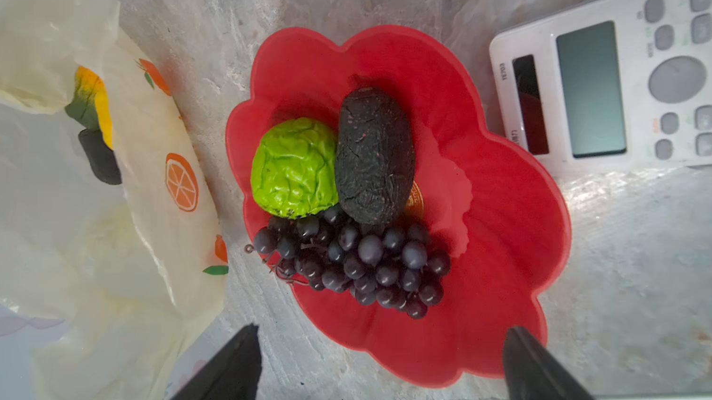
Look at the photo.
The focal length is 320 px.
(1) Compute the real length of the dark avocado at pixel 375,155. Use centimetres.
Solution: 8.3 cm
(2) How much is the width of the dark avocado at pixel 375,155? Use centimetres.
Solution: 5.1 cm
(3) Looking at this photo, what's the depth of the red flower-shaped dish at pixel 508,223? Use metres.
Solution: 0.190 m
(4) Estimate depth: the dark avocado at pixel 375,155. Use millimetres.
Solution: 188 mm
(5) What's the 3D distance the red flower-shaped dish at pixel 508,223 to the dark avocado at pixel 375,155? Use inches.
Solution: 3.5 in
